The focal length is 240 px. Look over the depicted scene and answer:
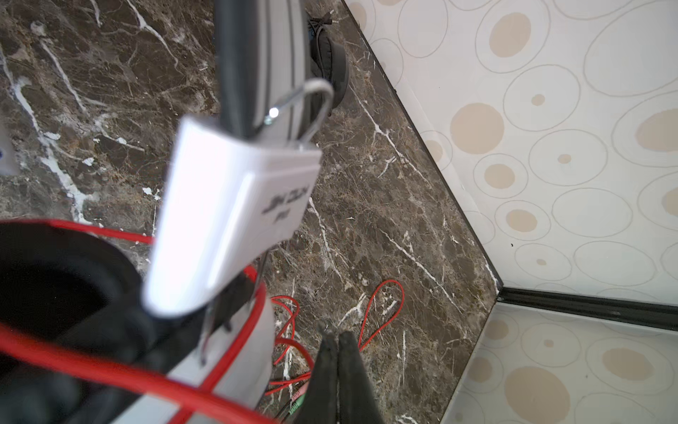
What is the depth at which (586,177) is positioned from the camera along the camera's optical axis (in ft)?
1.36

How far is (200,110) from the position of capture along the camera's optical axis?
339 mm

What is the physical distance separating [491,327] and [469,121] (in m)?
0.50

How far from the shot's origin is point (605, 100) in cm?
35.4

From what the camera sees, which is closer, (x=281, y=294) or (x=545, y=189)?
(x=281, y=294)

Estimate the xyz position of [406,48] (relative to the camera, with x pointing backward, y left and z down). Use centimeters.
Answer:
(-50.8, -14.5, -32.0)

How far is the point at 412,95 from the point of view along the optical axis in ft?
1.82

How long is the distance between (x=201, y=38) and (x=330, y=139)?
23.9 centimetres

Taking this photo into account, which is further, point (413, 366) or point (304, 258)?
point (413, 366)

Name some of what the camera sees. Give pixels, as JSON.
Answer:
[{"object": "loose red cable", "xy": [381, 304]}]

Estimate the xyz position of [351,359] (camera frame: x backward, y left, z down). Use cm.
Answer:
(-7.6, -0.4, 4.5)

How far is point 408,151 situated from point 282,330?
1.360 ft

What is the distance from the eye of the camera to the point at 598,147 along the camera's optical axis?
1.266 feet

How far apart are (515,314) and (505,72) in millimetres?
547

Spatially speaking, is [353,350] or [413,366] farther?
[413,366]

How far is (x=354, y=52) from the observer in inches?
19.61

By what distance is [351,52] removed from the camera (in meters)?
0.49

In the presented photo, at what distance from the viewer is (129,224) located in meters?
0.28
